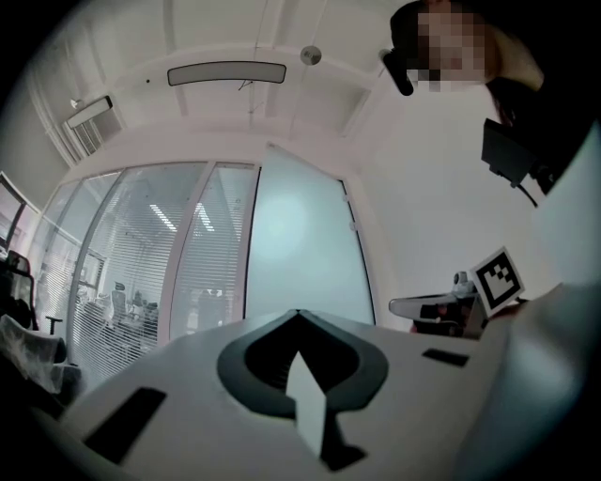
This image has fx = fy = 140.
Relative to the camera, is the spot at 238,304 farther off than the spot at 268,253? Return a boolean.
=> False
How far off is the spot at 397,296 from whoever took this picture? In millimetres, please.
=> About 962 mm
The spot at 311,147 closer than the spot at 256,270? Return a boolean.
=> False
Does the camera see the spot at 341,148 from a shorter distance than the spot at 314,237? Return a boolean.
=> False
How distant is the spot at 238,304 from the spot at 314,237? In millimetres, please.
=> About 702 mm
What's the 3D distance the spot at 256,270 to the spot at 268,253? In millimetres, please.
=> About 138 mm
